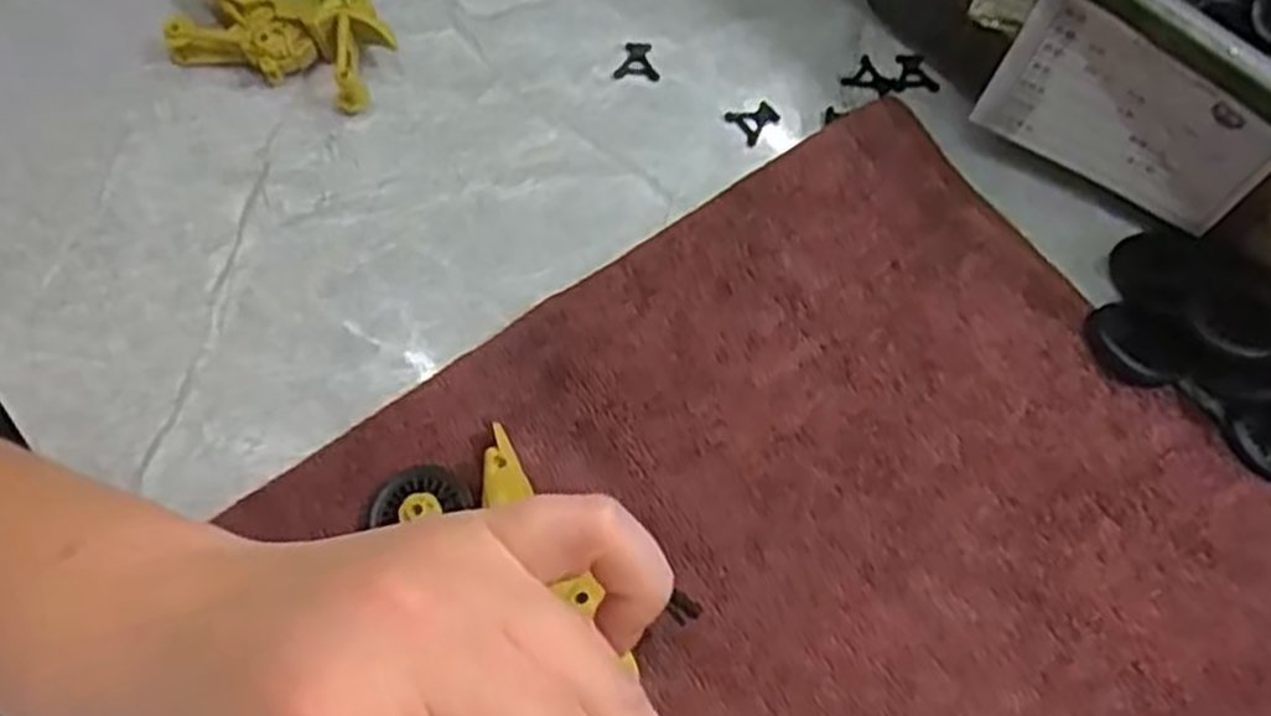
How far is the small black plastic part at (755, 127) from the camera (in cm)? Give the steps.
Edge pixels: (746, 145), (780, 115)
Actual size ≈ 2.0 cm
Apparent size = √((780 - 746)² + (145 - 115)²) = 45 px
Focal length ≈ 980 px
Distance = focal length × actual size / apparent size = 980 × 2.0 / 45 = 43.6 cm
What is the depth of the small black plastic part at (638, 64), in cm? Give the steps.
Edge pixels: (611, 76), (660, 76)
Actual size ≈ 2.3 cm
Apparent size = 660 - 611 = 49 px
Distance = focal length × actual size / apparent size = 980 × 2.3 / 49 = 46.0 cm
